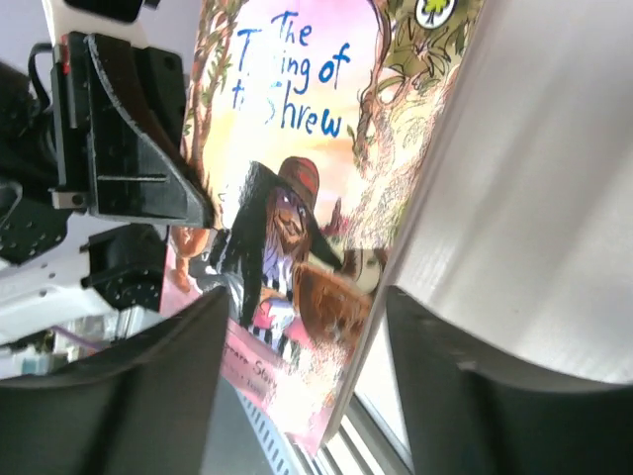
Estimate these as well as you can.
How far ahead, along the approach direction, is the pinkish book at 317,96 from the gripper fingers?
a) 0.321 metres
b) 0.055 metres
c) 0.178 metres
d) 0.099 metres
b
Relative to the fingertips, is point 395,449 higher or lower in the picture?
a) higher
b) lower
b
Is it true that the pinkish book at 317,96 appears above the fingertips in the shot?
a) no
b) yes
b
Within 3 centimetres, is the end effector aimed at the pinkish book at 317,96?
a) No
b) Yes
a
